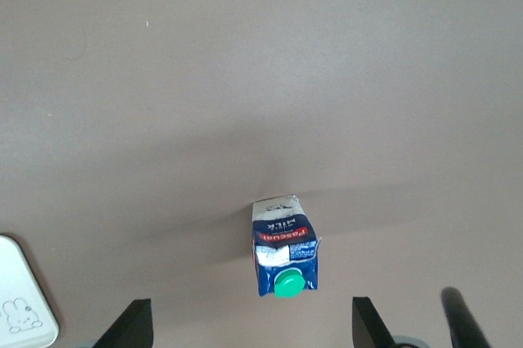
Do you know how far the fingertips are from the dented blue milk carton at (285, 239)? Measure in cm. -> I estimate 21.8 cm.
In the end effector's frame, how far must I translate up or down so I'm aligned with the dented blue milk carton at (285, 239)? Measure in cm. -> Move the gripper 3.2 cm down.
